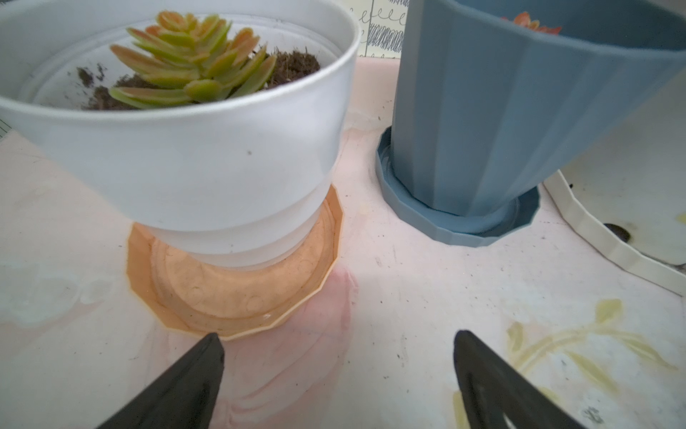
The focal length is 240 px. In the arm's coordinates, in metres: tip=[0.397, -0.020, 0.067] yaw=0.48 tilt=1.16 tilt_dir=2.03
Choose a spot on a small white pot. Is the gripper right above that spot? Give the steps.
Small white pot: at (218, 173)
Where the gripper would land: (334, 366)
Error right in the image ≈ -0.038 m
Error up in the image ≈ 0.031 m
Image right, in the arm's axes = (cos(yaw), sin(yaw)) = (cos(0.48), sin(0.48)) = (0.887, 0.462)
Image up, in the arm's axes = (-sin(yaw), cos(yaw)) = (-0.462, 0.887)
Move = error right · image right + error up · image up = -0.038 · (0.887, 0.462) + 0.031 · (-0.462, 0.887) = (-0.048, 0.010) m
New position = tip + move = (0.397, -0.020) + (-0.048, 0.010) = (0.349, -0.010) m
Distance to move = √((-0.048)² + 0.010²) = 0.049 m
Lined up (within 0.02 m)? 0.049 ≥ 0.02, so no
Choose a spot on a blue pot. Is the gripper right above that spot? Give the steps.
Blue pot: at (508, 95)
Where the gripper would land: (334, 366)
Error right in the image ≈ 0.073 m
Error up in the image ≈ 0.082 m
Image right, in the arm's axes = (cos(yaw), sin(yaw)) = (cos(0.48), sin(0.48)) = (0.887, 0.462)
Image up, in the arm's axes = (-sin(yaw), cos(yaw)) = (-0.462, 0.887)
Move = error right · image right + error up · image up = 0.073 · (0.887, 0.462) + 0.082 · (-0.462, 0.887) = (0.027, 0.106) m
New position = tip + move = (0.397, -0.020) + (0.027, 0.106) = (0.424, 0.086) m
Distance to move = √(0.027² + 0.106²) = 0.109 m
Lined up (within 0.02 m)? 0.109 ≥ 0.02, so no
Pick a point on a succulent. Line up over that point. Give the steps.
Succulent: at (201, 67)
Where the gripper would land: (334, 366)
Error right in the image ≈ -0.058 m
Error up in the image ≈ 0.081 m
Image right, in the arm's axes = (cos(yaw), sin(yaw)) = (cos(0.48), sin(0.48)) = (0.887, 0.462)
Image up, in the arm's axes = (-sin(yaw), cos(yaw)) = (-0.462, 0.887)
Move = error right · image right + error up · image up = -0.058 · (0.887, 0.462) + 0.081 · (-0.462, 0.887) = (-0.089, 0.045) m
New position = tip + move = (0.397, -0.020) + (-0.089, 0.045) = (0.308, 0.025) m
Distance to move = √((-0.089)² + 0.045²) = 0.100 m
Lined up already (within 0.02 m)? 0.100 ≥ 0.02, so no
